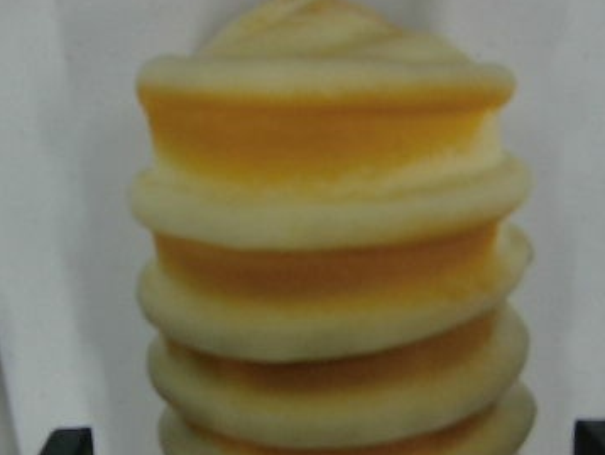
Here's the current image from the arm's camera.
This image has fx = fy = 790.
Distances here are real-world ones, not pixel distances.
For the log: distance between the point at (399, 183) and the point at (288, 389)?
Roughly 3.5 cm.

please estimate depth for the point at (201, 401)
Roughly 12.3 cm.

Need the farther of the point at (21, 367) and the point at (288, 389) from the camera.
The point at (21, 367).

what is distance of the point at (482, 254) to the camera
Roughly 11.8 cm.

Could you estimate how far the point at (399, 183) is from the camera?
Roughly 10.8 cm.

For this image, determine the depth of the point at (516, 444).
Roughly 13.5 cm.

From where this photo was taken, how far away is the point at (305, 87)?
Roughly 10.3 cm.

